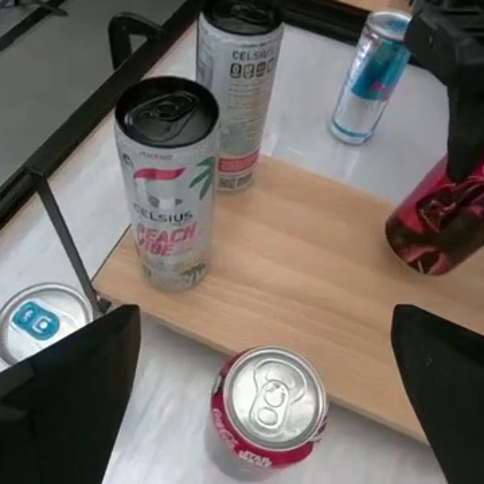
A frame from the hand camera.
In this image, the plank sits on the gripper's right.
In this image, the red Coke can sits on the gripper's right.
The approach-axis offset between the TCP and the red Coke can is 8.5 centimeters.
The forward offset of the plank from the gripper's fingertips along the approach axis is 24.0 centimeters.
